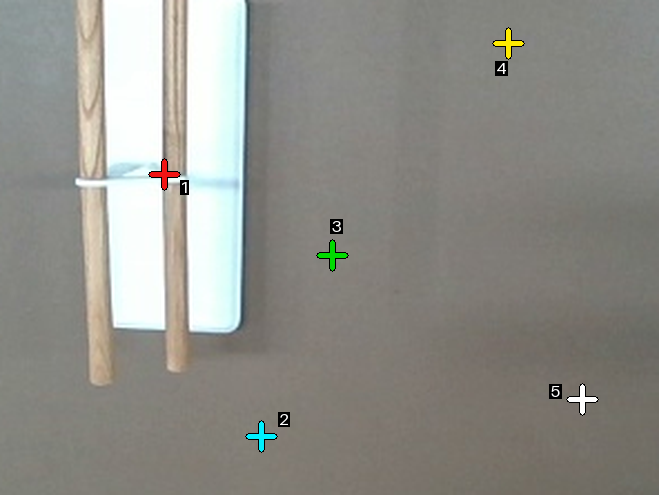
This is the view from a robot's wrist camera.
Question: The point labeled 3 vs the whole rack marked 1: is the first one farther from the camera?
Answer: Yep

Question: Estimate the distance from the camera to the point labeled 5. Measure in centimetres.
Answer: 62.8 cm

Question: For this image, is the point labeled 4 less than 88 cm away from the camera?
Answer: Yep

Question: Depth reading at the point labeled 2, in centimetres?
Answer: 65.1 cm

